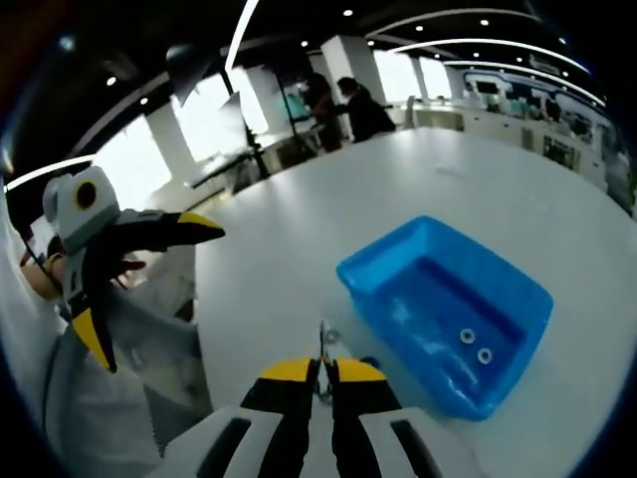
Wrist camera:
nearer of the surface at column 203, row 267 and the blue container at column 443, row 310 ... The blue container at column 443, row 310.
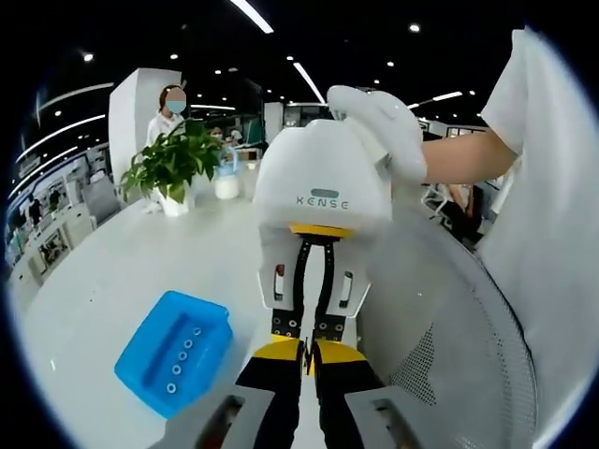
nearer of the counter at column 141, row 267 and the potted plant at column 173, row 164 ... The counter.
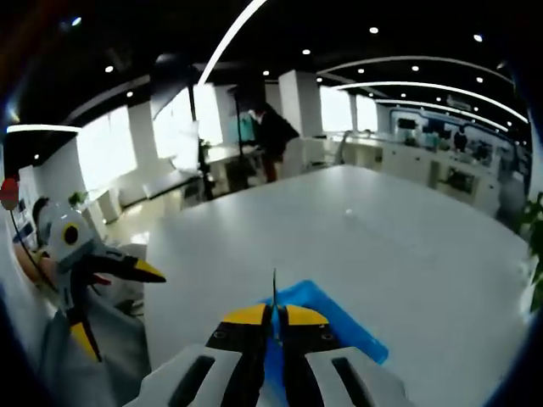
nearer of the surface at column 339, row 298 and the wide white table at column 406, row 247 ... The surface at column 339, row 298.
